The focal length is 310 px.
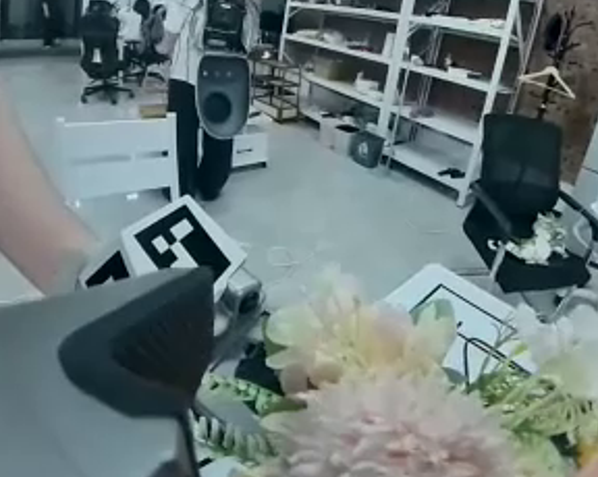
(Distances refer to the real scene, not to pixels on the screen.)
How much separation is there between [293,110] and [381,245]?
2.480 metres

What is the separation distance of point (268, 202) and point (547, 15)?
107.23 inches

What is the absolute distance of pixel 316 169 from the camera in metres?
2.727

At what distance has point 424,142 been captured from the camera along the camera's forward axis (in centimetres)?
302.2

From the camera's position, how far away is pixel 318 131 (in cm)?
347.0

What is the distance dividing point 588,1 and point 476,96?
1.348 metres

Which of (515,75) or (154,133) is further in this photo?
(515,75)

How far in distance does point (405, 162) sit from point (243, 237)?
1623 millimetres

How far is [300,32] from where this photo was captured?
345.6cm

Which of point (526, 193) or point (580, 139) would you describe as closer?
point (526, 193)

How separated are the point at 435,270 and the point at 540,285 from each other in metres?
0.811

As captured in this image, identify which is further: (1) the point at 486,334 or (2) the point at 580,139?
(2) the point at 580,139

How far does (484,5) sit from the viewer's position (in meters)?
1.920

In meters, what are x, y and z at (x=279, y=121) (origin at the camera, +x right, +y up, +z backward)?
(-0.279, 1.332, -3.590)

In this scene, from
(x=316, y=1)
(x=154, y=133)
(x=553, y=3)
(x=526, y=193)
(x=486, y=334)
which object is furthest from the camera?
(x=316, y=1)

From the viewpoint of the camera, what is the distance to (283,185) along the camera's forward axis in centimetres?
247.3

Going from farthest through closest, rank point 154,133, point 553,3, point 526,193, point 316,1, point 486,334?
point 316,1 > point 553,3 > point 526,193 > point 154,133 > point 486,334

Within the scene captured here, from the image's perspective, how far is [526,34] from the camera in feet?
5.690

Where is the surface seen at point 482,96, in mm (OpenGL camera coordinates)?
(1648, 1244, -2308)

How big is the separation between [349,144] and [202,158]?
1.465 m

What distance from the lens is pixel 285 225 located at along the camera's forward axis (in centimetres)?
208.0

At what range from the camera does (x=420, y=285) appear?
1.854ft

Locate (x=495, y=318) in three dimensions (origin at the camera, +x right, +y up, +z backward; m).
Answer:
(0.322, -0.161, -0.493)
